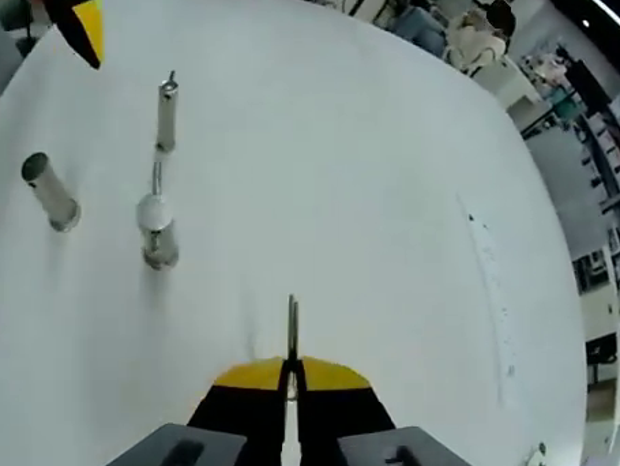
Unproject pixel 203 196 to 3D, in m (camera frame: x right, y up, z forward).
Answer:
(-0.080, 0.028, 0.209)

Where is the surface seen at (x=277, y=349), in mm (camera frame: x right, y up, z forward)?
(-22, -81, 189)

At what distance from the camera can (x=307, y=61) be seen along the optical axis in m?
0.341

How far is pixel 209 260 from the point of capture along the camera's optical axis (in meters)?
0.193

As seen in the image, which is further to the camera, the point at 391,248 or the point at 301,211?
the point at 391,248

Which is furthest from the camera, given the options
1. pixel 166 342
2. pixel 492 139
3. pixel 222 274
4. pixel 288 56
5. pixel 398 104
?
pixel 492 139

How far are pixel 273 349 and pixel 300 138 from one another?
0.195 metres

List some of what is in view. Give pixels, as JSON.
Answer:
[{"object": "thin cotter pin", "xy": [293, 324]}]

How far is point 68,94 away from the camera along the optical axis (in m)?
0.184

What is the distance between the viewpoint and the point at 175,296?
0.173 metres

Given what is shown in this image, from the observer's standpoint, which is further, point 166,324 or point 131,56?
point 131,56

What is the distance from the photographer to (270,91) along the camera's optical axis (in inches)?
11.28

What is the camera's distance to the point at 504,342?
30.4 centimetres

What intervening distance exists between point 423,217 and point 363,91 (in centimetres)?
19.2

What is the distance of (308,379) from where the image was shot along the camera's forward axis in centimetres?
8.9

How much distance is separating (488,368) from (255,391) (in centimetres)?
32.6

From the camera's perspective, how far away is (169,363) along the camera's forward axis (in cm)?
15.5

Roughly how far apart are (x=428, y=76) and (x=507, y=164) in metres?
0.262
